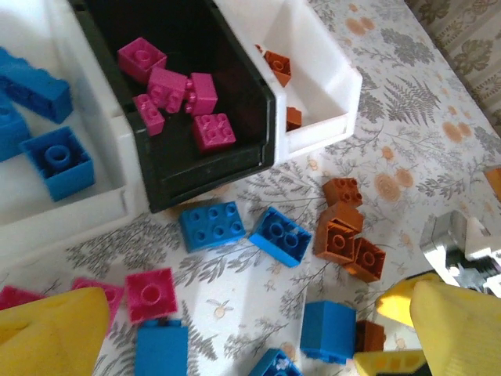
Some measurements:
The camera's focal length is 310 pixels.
To grasp the magenta brick, the gripper must open about 3.1cm.
Measured from the camera, the magenta brick is 21.0cm away.
